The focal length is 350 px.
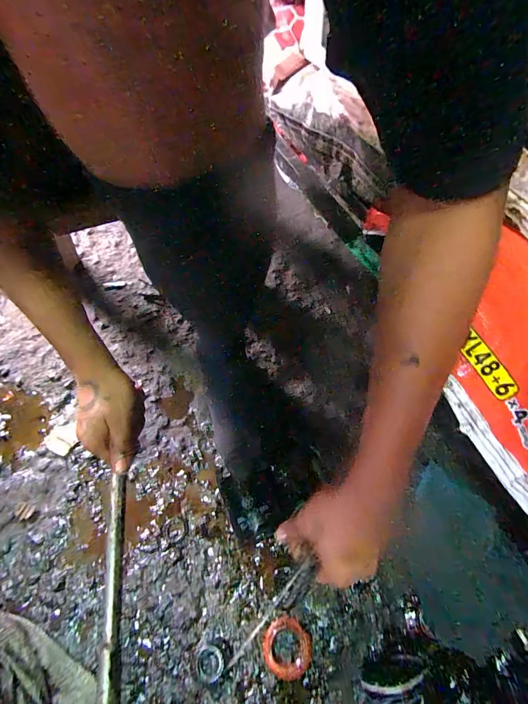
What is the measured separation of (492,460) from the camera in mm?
382

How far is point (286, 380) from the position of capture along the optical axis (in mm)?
566

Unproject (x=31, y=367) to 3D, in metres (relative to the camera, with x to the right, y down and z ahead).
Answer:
(-0.389, 0.026, 0.583)

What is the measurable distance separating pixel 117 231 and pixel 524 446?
76.4 centimetres

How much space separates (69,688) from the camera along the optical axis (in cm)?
38.0

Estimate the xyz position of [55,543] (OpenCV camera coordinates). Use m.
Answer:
(-0.274, 0.251, 0.457)

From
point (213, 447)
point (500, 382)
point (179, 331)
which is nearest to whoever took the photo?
point (500, 382)

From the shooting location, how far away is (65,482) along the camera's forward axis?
0.49 m

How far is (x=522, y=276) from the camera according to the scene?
0.36 meters

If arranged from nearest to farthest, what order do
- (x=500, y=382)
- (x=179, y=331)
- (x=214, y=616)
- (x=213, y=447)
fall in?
1. (x=500, y=382)
2. (x=214, y=616)
3. (x=213, y=447)
4. (x=179, y=331)

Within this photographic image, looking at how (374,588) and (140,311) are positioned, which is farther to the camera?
(140,311)

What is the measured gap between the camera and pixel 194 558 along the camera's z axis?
1.465 ft

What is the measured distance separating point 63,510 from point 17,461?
109 millimetres

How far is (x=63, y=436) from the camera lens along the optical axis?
20.29 inches

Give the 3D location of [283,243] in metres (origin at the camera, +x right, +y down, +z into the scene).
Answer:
(0.037, -0.201, 0.646)

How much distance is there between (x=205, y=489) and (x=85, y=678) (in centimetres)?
22.9

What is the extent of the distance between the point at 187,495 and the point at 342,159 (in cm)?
53.3

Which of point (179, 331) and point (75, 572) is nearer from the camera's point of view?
point (75, 572)

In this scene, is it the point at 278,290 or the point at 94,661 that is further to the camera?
the point at 278,290

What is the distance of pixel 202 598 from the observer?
0.43 m

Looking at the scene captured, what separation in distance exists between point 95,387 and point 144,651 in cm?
31.3

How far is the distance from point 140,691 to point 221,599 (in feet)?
0.39

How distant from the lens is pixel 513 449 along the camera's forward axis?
357 millimetres
